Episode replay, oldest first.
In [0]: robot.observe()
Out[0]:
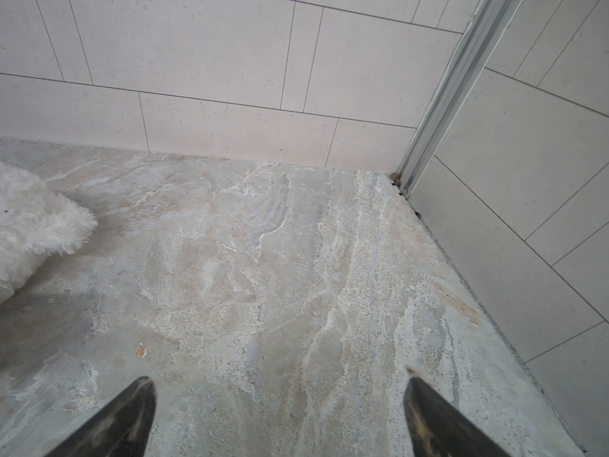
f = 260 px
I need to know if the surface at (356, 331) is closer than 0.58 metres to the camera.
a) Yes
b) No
a)
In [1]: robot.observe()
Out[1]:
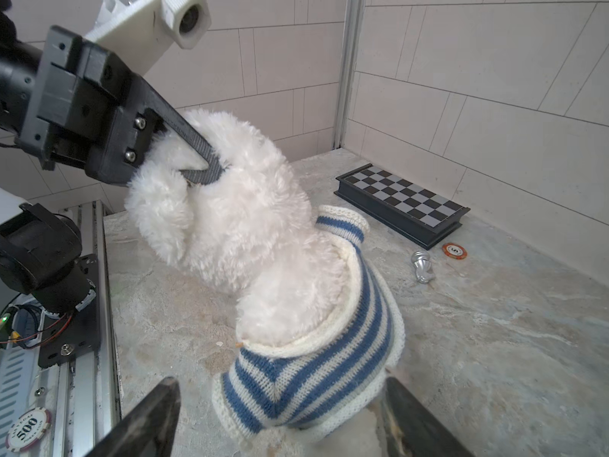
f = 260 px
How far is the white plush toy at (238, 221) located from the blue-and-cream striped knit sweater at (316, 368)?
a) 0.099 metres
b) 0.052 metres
a)
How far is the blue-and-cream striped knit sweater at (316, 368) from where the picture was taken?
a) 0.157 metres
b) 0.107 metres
a)
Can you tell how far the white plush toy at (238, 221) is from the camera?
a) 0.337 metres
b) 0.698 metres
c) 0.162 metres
c)
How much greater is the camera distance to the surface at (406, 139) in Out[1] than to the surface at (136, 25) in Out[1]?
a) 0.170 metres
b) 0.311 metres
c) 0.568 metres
c)
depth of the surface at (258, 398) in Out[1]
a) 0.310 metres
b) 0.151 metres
b)
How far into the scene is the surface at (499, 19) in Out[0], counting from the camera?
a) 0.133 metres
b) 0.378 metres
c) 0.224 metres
b)
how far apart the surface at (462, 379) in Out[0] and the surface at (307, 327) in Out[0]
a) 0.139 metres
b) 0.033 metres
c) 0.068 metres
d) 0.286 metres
a)
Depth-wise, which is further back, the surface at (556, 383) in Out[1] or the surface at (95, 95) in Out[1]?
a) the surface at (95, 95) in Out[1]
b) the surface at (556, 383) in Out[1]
b)
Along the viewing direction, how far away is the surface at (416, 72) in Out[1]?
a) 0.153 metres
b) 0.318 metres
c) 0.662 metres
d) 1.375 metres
c)
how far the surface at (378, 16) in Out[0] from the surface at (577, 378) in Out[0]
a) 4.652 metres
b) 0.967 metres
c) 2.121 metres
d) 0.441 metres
d)
